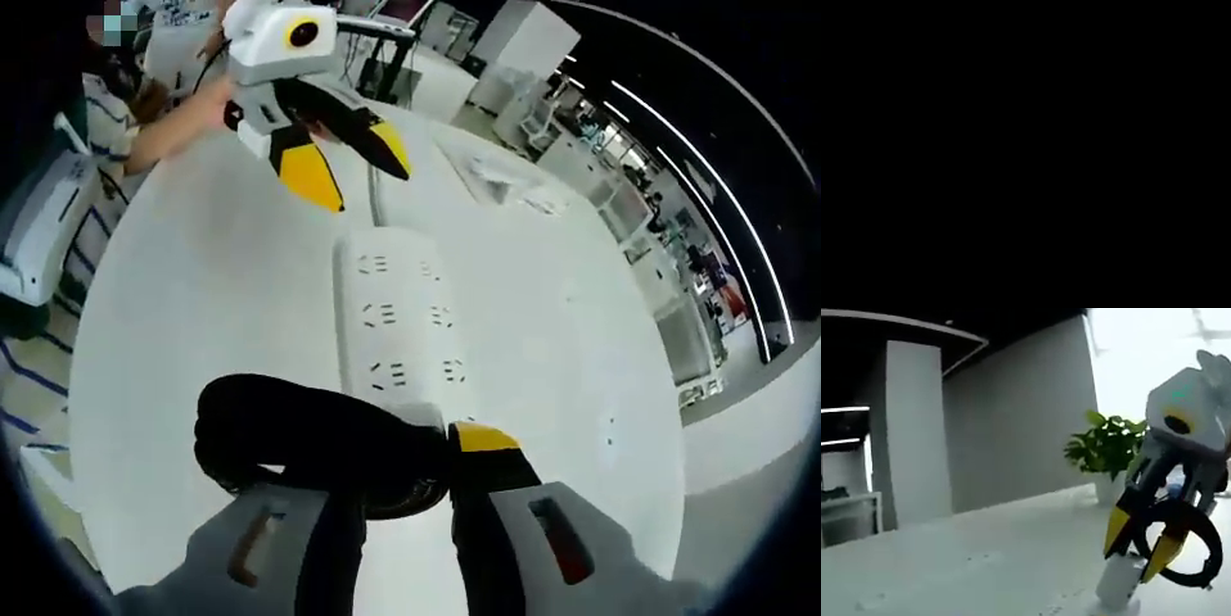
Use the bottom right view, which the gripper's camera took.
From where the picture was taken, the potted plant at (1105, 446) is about 0.9 m away.
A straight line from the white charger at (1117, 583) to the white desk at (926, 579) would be 0.3 m long.
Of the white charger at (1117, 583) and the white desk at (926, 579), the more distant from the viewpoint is the white desk.
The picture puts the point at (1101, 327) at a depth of 2.4 m.
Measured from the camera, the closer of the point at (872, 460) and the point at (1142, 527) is the point at (1142, 527).
